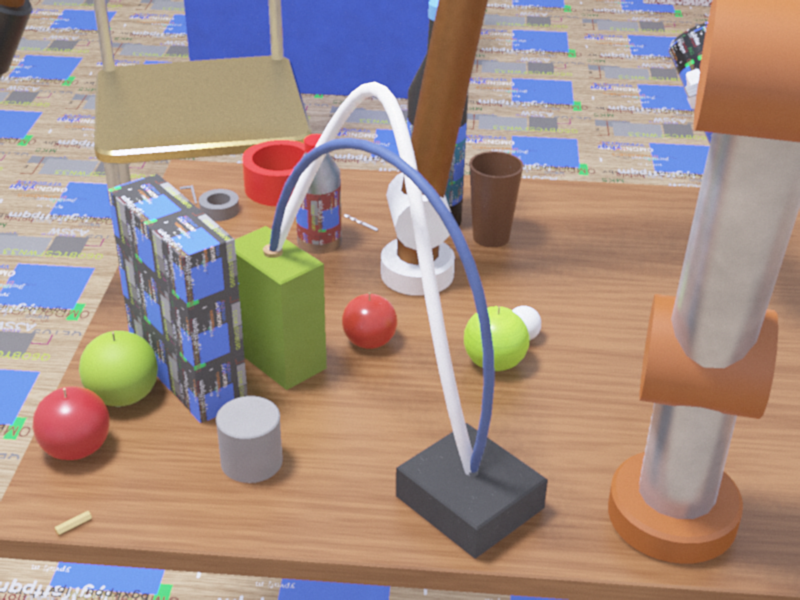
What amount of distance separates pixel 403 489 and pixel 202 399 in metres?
0.237

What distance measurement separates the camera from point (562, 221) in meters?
1.546

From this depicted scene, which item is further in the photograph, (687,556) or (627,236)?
(627,236)

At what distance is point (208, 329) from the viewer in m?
1.150

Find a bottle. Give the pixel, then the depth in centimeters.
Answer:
(320, 207), 143.2 centimeters

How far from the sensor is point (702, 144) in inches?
131.08

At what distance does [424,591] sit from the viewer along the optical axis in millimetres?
1985

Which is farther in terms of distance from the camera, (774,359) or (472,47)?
(472,47)

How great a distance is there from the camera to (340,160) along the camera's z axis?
322.0cm

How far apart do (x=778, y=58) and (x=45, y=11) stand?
377.1cm

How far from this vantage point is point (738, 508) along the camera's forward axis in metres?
1.072

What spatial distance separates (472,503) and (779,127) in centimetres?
47.7

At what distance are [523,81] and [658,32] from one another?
2.132 ft

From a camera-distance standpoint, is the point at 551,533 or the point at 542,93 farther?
the point at 542,93

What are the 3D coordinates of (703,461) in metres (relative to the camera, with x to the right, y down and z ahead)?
(0.268, 0.143, 1.019)

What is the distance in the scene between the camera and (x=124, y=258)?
4.000 feet

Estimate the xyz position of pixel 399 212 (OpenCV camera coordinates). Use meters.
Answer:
(-0.001, -0.101, 1.337)

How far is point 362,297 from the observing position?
1.300 metres
